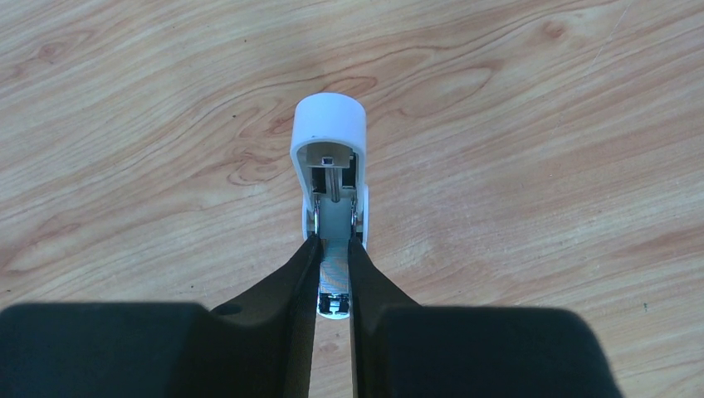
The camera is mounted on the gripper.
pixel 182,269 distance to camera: 17.8cm.
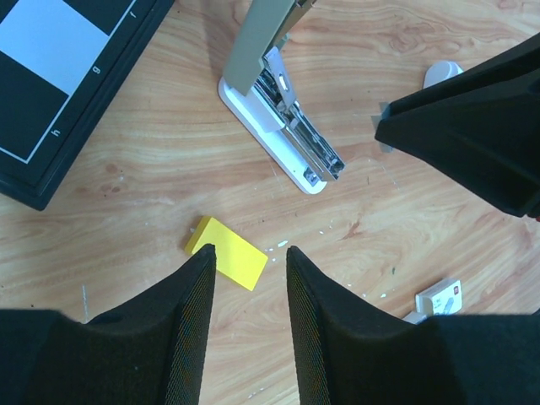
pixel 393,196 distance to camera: 33.8cm.
